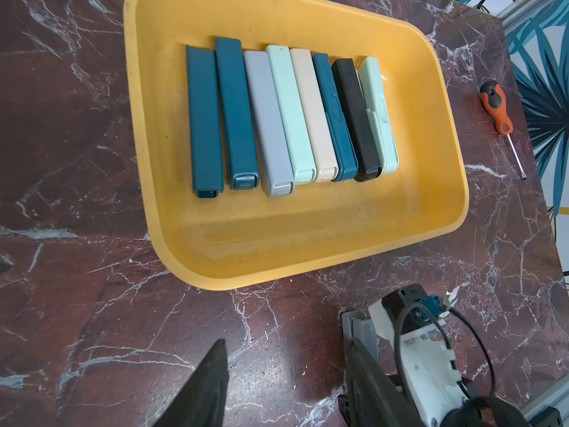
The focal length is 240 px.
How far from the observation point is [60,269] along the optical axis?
19.7 centimetres

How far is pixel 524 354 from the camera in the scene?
1.334 ft

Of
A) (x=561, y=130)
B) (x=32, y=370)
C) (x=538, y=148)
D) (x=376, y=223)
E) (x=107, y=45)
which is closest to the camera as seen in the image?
(x=32, y=370)

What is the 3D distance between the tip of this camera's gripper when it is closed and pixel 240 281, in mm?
89

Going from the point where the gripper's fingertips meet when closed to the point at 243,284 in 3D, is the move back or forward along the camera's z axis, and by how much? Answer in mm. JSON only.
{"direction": "forward", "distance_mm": 83}

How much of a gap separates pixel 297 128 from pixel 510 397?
1.688 feet

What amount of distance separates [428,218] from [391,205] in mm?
51

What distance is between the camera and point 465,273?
38.0 cm

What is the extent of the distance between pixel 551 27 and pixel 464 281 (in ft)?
1.94

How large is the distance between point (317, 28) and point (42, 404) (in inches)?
15.80

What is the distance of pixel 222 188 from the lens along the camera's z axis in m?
0.22

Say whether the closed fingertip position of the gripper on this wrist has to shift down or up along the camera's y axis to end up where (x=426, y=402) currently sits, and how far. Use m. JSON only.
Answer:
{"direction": "down", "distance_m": 0.082}

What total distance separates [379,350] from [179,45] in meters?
0.40

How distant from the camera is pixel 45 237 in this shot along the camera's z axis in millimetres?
197

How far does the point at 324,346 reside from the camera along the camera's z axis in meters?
0.27

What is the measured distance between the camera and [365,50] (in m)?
0.30

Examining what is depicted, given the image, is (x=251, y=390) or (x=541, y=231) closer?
(x=251, y=390)

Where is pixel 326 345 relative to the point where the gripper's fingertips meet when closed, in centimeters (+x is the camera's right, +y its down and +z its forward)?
(4.7, 9.2, 17.9)

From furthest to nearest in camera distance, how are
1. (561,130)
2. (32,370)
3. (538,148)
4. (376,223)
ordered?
1. (538,148)
2. (561,130)
3. (376,223)
4. (32,370)

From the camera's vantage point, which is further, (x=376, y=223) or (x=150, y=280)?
(x=376, y=223)

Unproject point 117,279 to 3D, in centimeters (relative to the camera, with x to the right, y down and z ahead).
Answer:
(-14.6, 5.4, 21.0)

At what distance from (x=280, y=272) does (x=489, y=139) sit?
1.687 feet

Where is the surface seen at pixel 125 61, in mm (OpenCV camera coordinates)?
(-157, -141, 236)

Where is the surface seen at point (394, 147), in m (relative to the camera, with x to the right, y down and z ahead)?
(0.143, -0.080, 0.309)

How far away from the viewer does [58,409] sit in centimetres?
18.5

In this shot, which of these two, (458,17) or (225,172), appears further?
(458,17)

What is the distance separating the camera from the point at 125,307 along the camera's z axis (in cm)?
21.0
